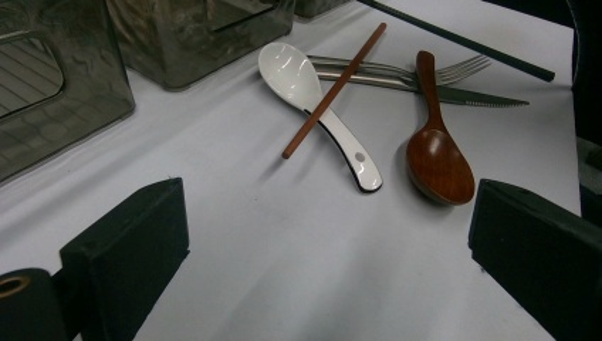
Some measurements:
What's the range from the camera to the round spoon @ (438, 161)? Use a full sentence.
The camera is separated from the round spoon @ (438, 161) by 0.183 m.
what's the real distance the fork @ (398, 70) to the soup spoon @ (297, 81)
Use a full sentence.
From the fork @ (398, 70) to the soup spoon @ (297, 81) it is 0.102 m.
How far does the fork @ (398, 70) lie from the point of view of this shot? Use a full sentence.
The scene depth at the fork @ (398, 70) is 0.270 m.
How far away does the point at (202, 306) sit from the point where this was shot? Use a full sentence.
The scene depth at the point at (202, 306) is 0.125 m.
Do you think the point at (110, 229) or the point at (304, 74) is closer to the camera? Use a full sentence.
Between the point at (110, 229) and the point at (304, 74), the one closer to the camera is the point at (110, 229).
